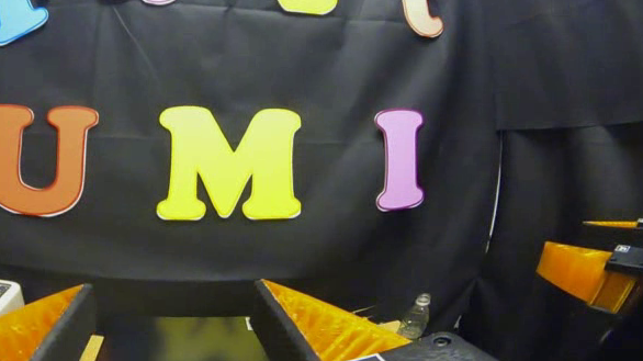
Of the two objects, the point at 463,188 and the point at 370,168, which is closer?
the point at 370,168

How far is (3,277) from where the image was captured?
22.92 inches

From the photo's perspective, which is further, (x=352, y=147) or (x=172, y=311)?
(x=352, y=147)

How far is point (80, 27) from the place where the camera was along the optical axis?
61.7 centimetres

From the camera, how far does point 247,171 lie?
33.02 inches

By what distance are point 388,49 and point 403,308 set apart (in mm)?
899

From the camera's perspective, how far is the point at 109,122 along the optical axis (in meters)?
0.681

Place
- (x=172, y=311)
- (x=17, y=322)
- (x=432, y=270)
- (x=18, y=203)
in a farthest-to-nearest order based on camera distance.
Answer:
(x=432, y=270)
(x=172, y=311)
(x=18, y=203)
(x=17, y=322)

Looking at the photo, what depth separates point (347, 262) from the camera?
96.5 cm

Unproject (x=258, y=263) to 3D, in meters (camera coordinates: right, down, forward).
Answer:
(-0.146, 0.239, 0.856)

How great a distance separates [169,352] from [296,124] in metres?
0.658

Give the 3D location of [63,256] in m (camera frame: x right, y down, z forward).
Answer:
(-0.585, 0.232, 0.649)

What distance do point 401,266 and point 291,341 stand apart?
1015 mm

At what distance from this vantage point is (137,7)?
0.671 m

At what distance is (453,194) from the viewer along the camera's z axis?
1.130m

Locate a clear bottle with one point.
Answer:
[416,316]

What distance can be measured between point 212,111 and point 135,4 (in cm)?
37.1

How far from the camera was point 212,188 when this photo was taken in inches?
31.67
